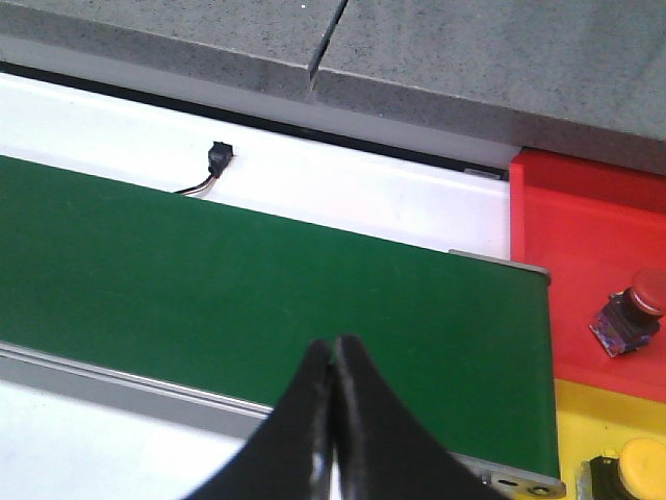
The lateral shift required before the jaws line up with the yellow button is 0.181 m to the right.
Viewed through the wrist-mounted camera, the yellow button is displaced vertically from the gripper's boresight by 0.155 m down.
